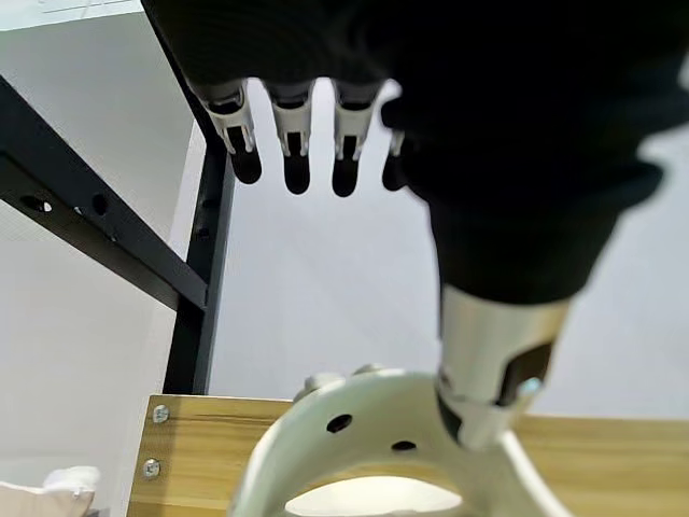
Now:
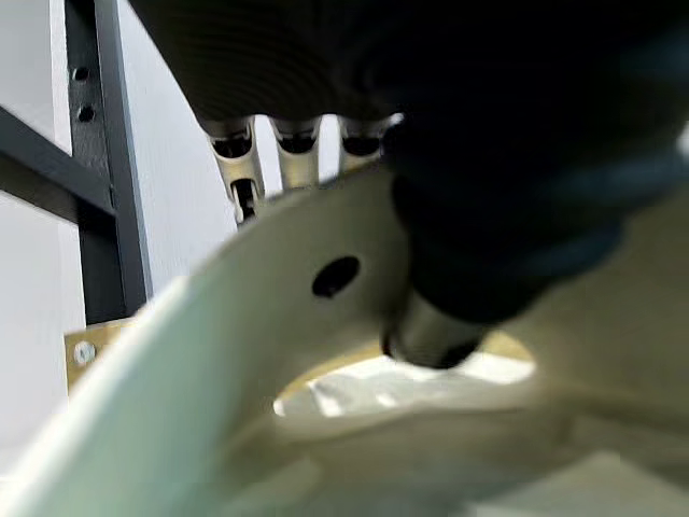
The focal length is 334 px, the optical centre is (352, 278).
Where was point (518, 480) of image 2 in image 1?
out of view
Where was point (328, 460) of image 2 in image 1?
out of view
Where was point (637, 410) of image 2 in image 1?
out of view
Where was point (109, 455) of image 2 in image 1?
out of view
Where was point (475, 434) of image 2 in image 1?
out of view
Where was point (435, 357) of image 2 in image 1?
on the gripper
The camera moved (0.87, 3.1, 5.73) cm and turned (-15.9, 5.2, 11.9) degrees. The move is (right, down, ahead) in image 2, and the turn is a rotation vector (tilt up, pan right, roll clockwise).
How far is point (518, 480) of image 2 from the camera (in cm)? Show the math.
In image 1: out of view, so can't triangulate
Estimated depth ≈ 7.2 cm
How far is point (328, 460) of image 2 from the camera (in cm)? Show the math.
In image 1: out of view, so can't triangulate
Estimated depth ≈ 8.6 cm
